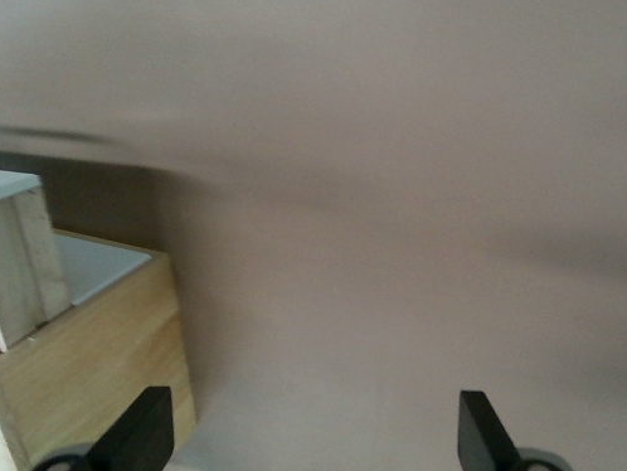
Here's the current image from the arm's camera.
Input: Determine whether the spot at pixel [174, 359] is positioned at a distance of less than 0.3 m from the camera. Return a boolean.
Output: False
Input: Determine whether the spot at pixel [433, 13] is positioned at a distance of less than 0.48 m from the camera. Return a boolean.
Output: True
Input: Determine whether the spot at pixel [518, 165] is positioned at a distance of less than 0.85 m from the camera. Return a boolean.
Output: True
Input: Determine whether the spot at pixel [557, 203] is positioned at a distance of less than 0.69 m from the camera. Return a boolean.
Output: True
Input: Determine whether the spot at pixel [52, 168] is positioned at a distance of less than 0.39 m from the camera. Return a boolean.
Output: False
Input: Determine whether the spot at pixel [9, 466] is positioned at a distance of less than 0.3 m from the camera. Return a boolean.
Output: False
